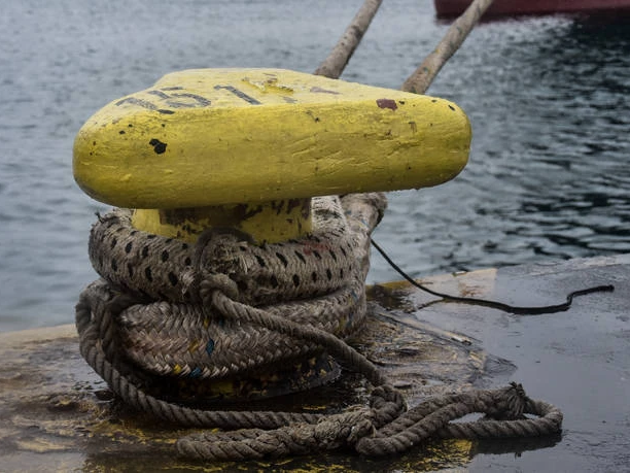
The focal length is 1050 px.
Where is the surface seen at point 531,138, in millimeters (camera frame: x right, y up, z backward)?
(2634, 1189, -12790)

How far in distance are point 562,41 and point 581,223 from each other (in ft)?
56.6

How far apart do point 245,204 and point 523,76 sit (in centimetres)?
1803

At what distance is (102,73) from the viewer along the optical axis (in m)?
20.3

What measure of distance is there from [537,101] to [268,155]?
48.6ft

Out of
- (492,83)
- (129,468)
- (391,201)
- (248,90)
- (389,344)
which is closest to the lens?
(129,468)

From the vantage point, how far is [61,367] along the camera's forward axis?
2826 mm

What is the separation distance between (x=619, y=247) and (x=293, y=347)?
19.3 ft

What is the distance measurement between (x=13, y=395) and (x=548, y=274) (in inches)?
79.7

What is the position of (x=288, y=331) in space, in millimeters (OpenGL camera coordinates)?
(-59, -213, -2367)

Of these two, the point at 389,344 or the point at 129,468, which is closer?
the point at 129,468

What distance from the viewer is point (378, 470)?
7.03 feet

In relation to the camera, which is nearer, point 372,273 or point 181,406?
point 181,406

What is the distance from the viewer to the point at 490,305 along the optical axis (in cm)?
341

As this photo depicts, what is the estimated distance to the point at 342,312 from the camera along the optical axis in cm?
266

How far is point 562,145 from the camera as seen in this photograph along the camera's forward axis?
12196mm

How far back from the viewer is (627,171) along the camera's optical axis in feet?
34.8

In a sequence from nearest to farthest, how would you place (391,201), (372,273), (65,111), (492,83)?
(372,273) → (391,201) → (65,111) → (492,83)

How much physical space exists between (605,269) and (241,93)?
6.20ft

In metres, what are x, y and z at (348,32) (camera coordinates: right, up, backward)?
(0.13, 0.80, -4.12)

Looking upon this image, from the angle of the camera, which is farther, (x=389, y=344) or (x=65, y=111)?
(x=65, y=111)

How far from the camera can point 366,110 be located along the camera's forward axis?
7.80ft

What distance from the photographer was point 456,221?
8802mm
